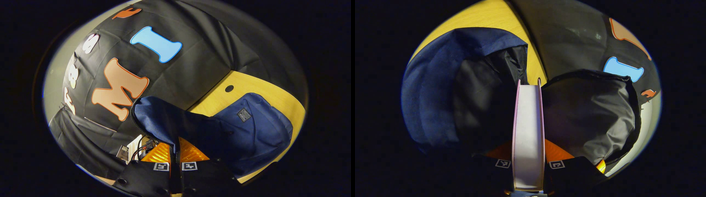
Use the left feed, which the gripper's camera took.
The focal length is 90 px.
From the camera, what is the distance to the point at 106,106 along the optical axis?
0.49 metres

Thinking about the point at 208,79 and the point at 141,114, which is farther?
the point at 208,79

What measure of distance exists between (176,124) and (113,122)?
666mm

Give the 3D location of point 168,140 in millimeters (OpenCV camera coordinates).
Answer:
(-9, 58, 104)

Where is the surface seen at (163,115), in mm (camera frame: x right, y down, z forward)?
(-18, 25, 133)

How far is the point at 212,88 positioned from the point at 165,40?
1.589 feet

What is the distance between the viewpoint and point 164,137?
10.6cm

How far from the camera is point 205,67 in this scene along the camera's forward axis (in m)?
0.47

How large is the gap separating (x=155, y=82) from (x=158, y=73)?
0.06m

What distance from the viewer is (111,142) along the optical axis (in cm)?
66.9

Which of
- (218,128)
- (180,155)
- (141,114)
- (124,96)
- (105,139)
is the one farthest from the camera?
(105,139)

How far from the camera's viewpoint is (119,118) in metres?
0.55

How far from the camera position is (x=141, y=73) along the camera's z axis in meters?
0.46

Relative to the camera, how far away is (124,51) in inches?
15.57

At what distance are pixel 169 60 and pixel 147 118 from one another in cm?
43.2

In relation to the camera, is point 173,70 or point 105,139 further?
point 105,139

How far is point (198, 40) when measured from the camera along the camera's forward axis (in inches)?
15.44

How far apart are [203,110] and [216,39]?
0.53 metres

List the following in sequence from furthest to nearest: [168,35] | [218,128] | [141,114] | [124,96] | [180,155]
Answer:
[124,96], [168,35], [218,128], [141,114], [180,155]

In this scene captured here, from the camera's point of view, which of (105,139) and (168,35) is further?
(105,139)

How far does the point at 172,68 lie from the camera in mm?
460

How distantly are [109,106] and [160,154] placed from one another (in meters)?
0.61

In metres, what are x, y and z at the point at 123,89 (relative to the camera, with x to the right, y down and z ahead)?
(-0.324, -0.080, 0.477)
